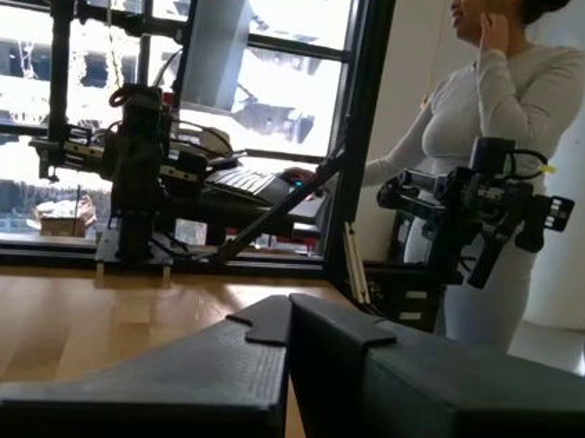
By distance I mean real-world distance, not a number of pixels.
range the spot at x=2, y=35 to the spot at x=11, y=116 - 0.49 meters
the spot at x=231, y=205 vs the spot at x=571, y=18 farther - The spot at x=571, y=18
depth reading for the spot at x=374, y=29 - 0.79 meters
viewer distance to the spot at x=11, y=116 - 2.69 meters
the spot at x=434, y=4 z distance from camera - 2.49 meters
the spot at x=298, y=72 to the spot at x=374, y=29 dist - 2.37 meters
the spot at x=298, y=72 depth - 3.07 meters
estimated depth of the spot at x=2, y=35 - 2.61 meters
